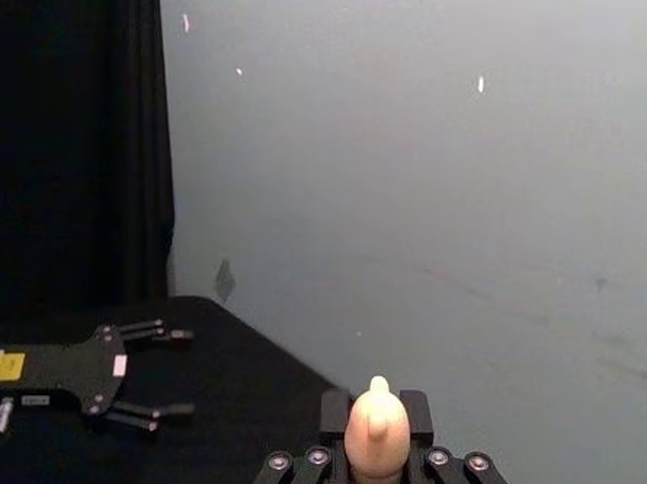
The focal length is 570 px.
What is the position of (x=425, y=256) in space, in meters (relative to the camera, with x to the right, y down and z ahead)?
(0.100, 0.014, 0.560)

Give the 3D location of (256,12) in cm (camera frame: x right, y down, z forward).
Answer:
(-8.9, -30.7, 75.8)

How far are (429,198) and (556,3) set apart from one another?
7.98 inches

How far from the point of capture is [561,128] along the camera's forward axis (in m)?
0.425

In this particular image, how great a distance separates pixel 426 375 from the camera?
578mm

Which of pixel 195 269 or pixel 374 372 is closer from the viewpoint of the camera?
pixel 374 372

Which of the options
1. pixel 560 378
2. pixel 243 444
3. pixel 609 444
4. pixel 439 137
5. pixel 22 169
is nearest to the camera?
pixel 609 444

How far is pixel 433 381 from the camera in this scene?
1.872 ft

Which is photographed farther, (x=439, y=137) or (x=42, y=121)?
(x=42, y=121)

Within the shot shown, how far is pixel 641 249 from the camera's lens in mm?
388

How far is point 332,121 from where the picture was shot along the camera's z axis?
654 mm

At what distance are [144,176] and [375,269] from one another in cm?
58.2

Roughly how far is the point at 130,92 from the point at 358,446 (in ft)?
3.217

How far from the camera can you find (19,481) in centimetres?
51.0

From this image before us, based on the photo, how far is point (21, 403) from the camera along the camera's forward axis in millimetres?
419

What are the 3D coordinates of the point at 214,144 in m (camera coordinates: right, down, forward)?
(-0.170, -0.153, 0.904)

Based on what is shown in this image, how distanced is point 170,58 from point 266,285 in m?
0.462

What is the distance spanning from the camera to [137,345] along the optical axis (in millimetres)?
479

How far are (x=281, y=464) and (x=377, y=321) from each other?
507 millimetres

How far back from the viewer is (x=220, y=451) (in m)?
0.563

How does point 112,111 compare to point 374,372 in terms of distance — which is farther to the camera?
point 112,111

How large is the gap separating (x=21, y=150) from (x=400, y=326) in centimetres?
72.6

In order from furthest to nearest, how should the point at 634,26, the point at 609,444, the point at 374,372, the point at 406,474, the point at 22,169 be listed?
the point at 22,169 > the point at 374,372 > the point at 609,444 > the point at 634,26 > the point at 406,474
